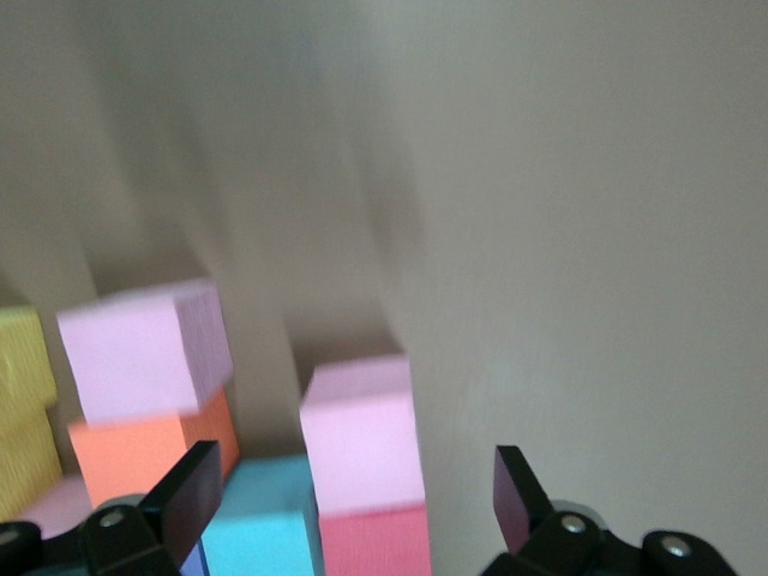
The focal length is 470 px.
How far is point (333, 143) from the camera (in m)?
0.272
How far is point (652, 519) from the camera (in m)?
0.315
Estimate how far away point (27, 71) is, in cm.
26.6
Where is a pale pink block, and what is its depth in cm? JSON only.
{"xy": [63, 509], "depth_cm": 27.9}
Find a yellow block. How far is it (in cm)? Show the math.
Position in the image: (28, 387)
Opposite edges: (28, 306), (28, 417)
Apparent size = 417 - 306 = 111 px
Actual size ≈ 6.9 cm
Distance from the camera = focal length · actual size / apparent size = 470 · 6.9 / 111 = 29.2 cm
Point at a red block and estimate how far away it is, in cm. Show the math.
Position in the image: (382, 543)
Opposite edges: (323, 549), (429, 540)
Apparent size = √((429 - 323)² + (549 - 540)²) = 106 px
Actual size ≈ 5.5 cm
Distance from the camera = focal length · actual size / apparent size = 470 · 5.5 / 106 = 24.4 cm
